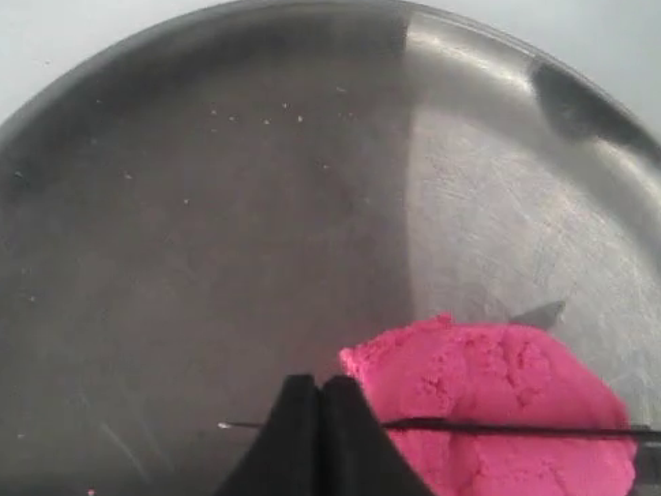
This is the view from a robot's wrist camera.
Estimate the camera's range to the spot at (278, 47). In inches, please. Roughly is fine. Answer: Estimated at 8 inches.
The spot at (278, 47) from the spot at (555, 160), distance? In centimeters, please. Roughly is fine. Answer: It comes to 10 centimeters.
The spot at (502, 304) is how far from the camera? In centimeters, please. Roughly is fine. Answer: Approximately 20 centimeters.
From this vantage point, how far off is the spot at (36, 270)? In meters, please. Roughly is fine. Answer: Depth: 0.15 meters.
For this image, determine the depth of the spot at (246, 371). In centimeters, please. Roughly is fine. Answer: That's 16 centimeters.
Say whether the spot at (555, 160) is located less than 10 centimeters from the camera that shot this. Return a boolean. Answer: false
